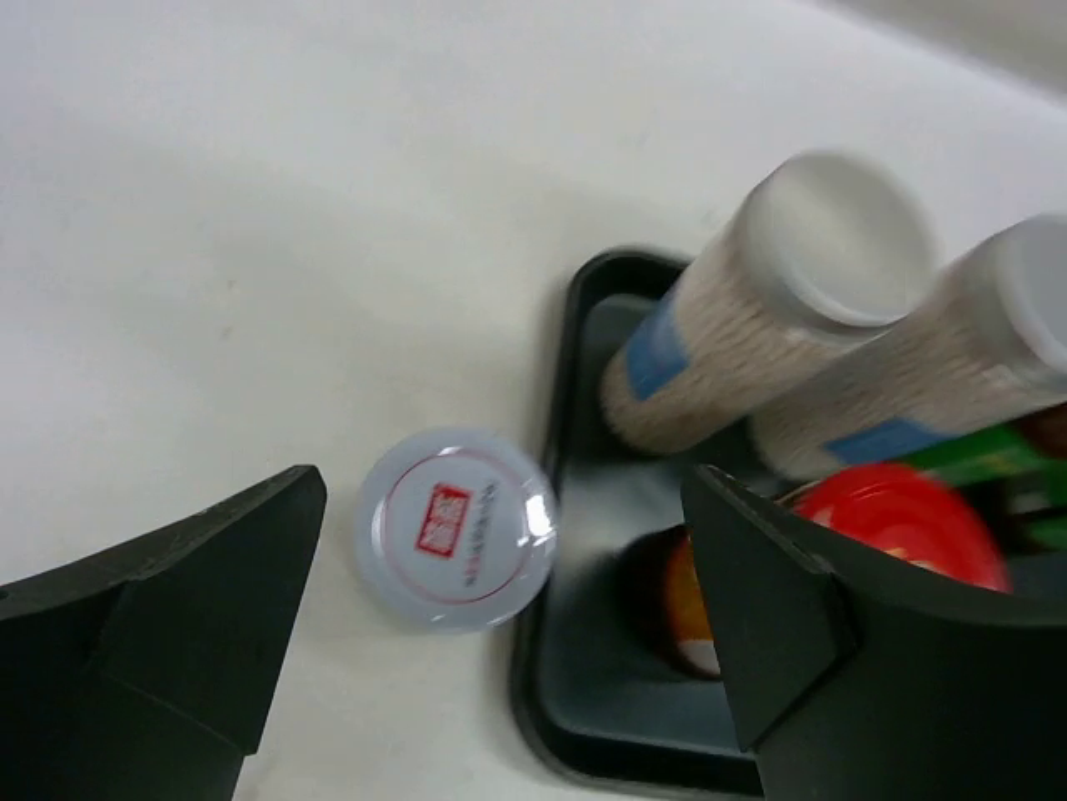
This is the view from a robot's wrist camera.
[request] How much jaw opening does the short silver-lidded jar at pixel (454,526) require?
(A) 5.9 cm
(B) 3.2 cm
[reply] A
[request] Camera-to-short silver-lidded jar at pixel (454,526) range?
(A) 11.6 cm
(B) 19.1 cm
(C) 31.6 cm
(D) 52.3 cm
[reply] B
